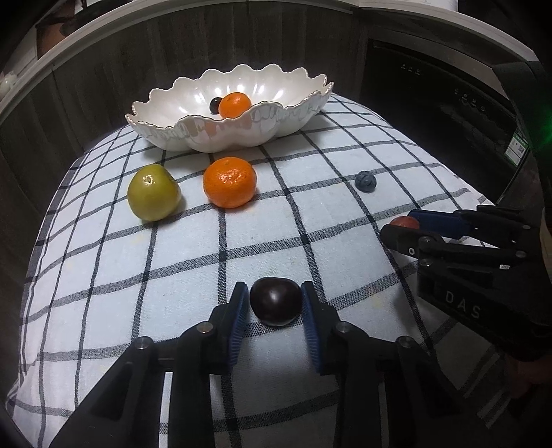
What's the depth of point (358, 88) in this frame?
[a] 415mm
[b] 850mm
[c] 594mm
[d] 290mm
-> c
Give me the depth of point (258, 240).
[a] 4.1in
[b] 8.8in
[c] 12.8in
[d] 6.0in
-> d
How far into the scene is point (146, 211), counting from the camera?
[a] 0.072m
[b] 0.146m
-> b
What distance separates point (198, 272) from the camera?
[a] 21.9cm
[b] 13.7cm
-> b
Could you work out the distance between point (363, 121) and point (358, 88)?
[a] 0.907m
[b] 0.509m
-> b
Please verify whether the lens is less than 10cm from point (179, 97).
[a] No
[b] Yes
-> a
